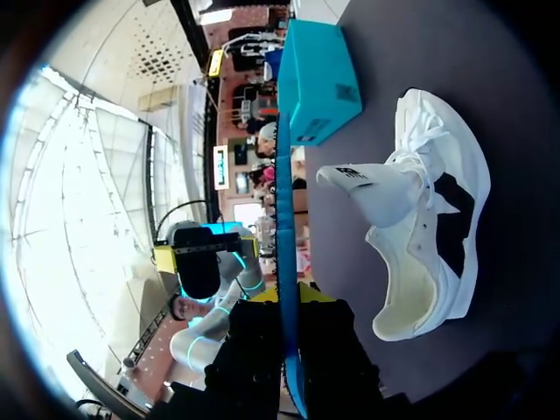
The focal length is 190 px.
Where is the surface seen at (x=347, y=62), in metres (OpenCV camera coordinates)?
(0.129, -0.356, 0.305)

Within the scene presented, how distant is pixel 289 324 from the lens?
68 mm

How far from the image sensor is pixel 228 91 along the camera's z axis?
5326 millimetres

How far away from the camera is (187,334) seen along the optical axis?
396 mm

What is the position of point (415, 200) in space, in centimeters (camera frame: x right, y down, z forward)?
(9.8, -1.2, 12.4)

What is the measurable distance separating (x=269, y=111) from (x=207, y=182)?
343.7 cm

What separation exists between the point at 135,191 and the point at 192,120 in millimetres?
2975

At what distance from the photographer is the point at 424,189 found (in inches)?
4.86

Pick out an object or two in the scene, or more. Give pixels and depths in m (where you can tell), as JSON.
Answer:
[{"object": "insole", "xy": [285, 201]}, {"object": "shoe", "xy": [433, 236], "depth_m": 0.117}]

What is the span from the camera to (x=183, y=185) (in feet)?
17.240

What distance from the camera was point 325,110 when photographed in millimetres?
344

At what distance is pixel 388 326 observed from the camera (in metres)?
0.145

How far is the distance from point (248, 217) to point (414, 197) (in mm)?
6029

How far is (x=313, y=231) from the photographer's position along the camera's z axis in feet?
2.859

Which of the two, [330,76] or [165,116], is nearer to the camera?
[330,76]

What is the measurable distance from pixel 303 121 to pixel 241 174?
6.051m

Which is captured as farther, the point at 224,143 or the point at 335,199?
the point at 224,143

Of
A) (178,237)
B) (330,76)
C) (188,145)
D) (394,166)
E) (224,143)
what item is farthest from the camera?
(224,143)
